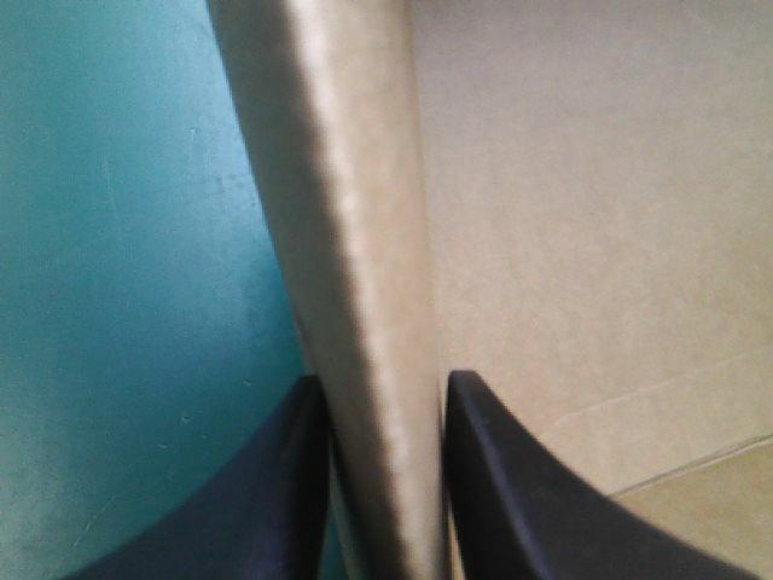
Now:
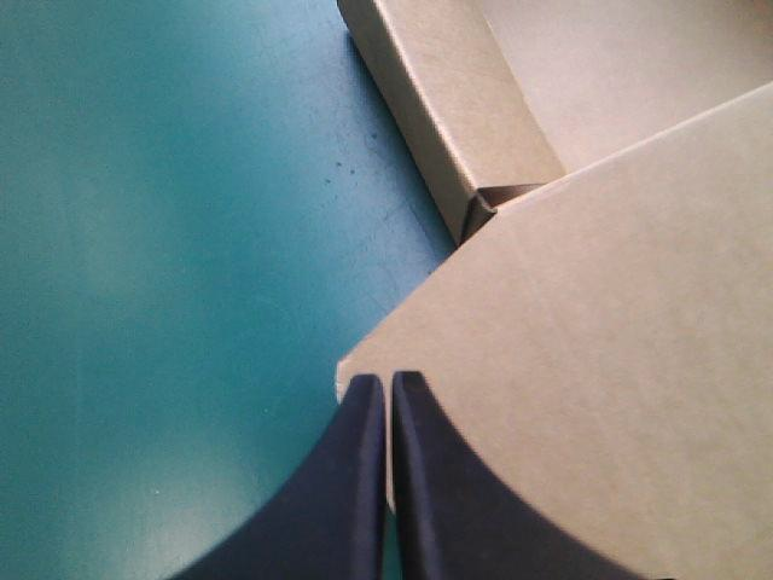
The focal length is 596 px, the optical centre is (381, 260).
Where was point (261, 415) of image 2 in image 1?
out of view
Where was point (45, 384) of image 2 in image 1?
out of view
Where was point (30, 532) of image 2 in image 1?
out of view
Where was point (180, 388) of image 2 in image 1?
out of view
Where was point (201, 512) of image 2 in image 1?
out of view
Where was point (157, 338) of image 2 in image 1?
out of view
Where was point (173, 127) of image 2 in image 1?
out of view
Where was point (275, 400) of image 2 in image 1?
out of view
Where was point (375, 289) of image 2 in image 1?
out of view
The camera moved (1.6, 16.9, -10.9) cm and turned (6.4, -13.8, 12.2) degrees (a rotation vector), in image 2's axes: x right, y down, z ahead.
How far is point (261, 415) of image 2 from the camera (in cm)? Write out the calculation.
Same point in image 1: out of view, so can't triangulate
Depth by eye ≈ 33.5 cm
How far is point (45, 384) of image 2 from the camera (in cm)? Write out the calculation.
Same point in image 1: out of view, so can't triangulate
Depth by eye ≈ 35.3 cm
